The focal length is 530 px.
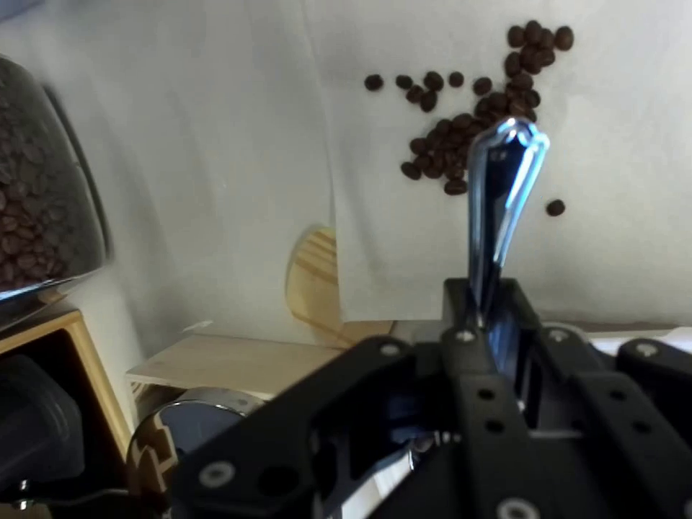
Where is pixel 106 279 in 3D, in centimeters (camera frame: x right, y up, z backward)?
(-16.9, -1.4, -38.8)

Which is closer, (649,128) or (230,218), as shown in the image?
(649,128)

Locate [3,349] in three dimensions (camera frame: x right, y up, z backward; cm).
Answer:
(-21.4, -5.7, -34.9)

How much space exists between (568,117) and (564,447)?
194mm

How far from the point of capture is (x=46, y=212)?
0.297m

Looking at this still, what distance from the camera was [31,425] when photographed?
37.0 centimetres

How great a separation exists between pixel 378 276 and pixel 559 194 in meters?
0.104

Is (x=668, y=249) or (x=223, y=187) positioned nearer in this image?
(x=668, y=249)

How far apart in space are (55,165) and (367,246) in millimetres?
186

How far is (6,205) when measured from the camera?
27.8 cm

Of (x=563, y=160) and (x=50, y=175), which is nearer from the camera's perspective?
(x=563, y=160)

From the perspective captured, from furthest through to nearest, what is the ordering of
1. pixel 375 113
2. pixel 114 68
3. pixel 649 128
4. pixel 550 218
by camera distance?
1. pixel 114 68
2. pixel 375 113
3. pixel 550 218
4. pixel 649 128

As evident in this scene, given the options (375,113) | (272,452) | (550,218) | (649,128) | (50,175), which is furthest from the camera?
(50,175)

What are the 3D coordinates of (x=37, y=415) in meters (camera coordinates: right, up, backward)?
(-0.208, -0.106, -0.375)

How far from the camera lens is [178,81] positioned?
0.324 m

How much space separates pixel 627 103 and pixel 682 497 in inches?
8.31

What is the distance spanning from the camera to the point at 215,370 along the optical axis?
0.310 metres

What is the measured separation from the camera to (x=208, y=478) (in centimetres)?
8.4

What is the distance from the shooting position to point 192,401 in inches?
11.12

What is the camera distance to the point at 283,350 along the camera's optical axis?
0.328 meters

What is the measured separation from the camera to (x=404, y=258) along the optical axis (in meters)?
0.289

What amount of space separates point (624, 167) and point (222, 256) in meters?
0.237

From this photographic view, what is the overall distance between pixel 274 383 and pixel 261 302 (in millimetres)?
68
